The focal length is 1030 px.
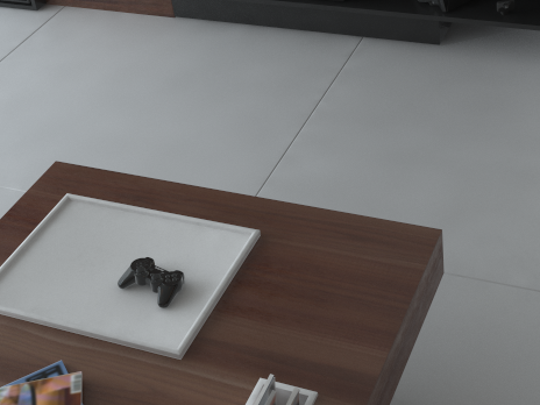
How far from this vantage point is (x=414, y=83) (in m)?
2.77

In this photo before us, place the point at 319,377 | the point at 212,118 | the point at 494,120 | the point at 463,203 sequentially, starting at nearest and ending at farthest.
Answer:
the point at 319,377 → the point at 463,203 → the point at 494,120 → the point at 212,118

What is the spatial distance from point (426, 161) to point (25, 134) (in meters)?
1.10

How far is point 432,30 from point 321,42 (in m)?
0.33

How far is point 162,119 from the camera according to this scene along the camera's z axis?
2783 mm

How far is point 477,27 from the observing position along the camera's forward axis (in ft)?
9.73

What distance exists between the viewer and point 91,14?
3330mm

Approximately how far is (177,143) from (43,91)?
0.54 metres

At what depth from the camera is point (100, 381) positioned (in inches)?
63.0

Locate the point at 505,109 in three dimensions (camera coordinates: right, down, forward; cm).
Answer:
(60, -24, 262)

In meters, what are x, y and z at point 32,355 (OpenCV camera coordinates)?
(-0.38, 0.24, 1.66)

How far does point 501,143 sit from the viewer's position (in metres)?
2.51

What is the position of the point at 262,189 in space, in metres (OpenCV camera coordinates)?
(-0.02, -0.03, 2.49)

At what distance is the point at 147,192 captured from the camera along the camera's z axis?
1959 millimetres

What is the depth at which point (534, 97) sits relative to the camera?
265 centimetres

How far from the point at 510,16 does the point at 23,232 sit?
1.48m

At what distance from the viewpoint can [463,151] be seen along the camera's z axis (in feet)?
8.21

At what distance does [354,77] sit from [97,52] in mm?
822

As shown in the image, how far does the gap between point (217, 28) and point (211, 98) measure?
402 mm

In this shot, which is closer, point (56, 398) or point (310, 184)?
point (56, 398)

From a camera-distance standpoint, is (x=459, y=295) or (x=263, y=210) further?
(x=459, y=295)

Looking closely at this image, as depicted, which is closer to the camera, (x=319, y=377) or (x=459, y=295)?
(x=319, y=377)

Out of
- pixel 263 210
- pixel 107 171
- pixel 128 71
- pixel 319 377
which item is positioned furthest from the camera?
pixel 128 71
